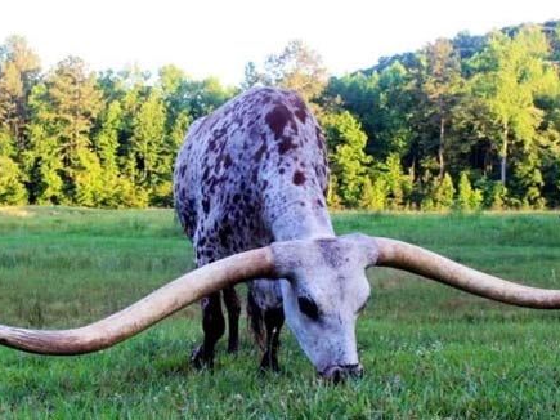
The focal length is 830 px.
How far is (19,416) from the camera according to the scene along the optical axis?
4.16 metres

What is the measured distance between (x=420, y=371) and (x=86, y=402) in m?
2.07

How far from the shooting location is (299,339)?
14.7ft

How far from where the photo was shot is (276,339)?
598 cm

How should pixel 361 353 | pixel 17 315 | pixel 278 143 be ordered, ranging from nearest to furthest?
pixel 278 143
pixel 361 353
pixel 17 315

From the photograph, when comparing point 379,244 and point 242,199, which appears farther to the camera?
point 242,199

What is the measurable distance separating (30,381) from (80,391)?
1.83 ft

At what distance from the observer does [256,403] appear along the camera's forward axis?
4055 mm

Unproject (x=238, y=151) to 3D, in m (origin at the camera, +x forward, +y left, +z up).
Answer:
(6.35, 0.31, 0.45)

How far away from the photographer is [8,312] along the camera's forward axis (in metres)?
13.3

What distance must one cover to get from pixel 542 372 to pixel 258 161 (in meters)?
2.46

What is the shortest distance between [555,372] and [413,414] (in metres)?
1.56

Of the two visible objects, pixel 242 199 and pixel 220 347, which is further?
pixel 220 347

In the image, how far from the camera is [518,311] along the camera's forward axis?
12691 mm

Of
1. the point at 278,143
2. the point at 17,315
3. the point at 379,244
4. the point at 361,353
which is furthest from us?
the point at 17,315

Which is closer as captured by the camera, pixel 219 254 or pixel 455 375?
pixel 455 375

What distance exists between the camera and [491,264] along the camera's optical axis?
63.0 feet

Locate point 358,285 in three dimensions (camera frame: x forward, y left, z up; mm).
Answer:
(4326, -408, -391)

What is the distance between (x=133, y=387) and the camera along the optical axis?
5357mm

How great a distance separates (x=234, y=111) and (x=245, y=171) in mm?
1019

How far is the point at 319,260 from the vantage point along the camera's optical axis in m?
4.39

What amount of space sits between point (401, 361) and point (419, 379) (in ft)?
4.51

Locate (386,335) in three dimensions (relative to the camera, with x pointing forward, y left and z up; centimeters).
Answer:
(903, -116, -136)
